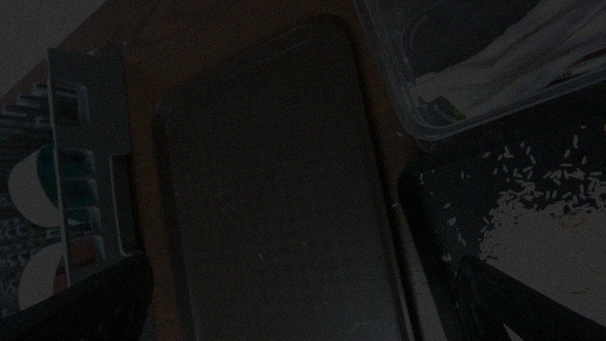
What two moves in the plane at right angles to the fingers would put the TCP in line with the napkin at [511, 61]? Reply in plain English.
Just 14.5 cm to the right and 5.2 cm up.
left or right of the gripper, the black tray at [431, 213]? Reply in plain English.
Pretty sure it's right.
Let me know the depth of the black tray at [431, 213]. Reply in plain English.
That's 26.8 cm.
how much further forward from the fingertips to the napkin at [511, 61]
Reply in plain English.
15.2 cm along the approach axis.
